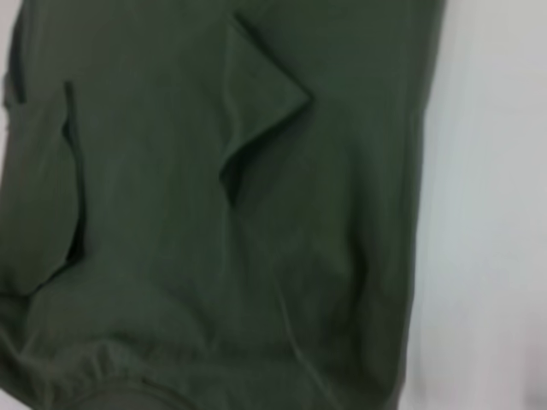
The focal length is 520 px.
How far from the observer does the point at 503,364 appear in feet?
0.728

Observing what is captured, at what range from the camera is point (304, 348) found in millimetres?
282

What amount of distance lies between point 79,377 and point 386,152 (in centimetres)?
29.3

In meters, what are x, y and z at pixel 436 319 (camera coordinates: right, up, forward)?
(0.074, -0.053, 0.243)

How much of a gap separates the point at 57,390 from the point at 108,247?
12.3cm

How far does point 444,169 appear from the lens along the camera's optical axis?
25.1 cm

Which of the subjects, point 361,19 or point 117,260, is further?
point 117,260

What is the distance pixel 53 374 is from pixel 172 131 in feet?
0.720

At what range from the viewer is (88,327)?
15.89 inches

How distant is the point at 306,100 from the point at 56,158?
28.0 centimetres

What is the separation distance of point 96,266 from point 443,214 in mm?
282

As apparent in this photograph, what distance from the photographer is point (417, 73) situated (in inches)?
10.39

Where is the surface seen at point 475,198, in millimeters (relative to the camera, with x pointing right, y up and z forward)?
(91, 4, 240)

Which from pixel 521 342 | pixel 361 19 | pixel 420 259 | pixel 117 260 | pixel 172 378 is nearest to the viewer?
pixel 521 342

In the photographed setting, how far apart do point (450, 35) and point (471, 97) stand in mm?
36

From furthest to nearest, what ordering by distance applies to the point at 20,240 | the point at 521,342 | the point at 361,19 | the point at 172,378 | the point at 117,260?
the point at 20,240 → the point at 117,260 → the point at 172,378 → the point at 361,19 → the point at 521,342

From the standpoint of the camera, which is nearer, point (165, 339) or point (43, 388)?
point (165, 339)

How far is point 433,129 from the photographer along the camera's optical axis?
0.257 metres

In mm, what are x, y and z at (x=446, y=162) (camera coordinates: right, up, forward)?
(81, 21, 251)

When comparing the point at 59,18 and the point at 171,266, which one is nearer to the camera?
the point at 171,266

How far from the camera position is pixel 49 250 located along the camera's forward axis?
46.0 cm

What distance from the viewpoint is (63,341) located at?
1.374 feet

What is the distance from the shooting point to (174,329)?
348 millimetres
